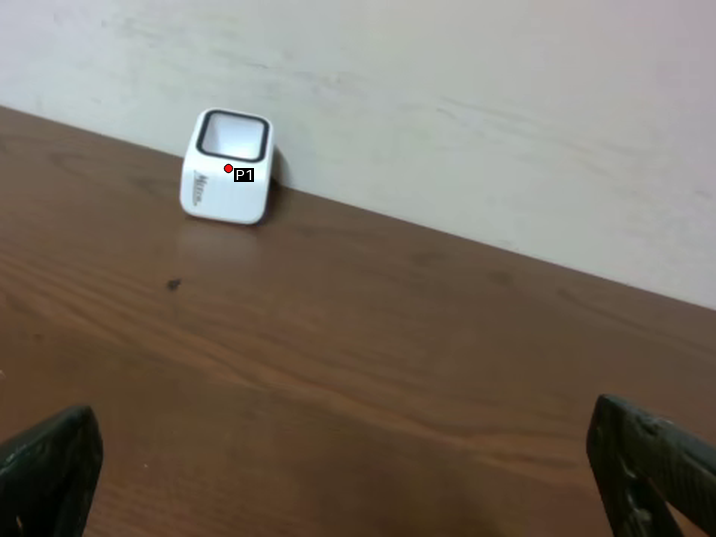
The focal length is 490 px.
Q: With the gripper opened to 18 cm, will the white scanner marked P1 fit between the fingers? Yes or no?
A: Yes
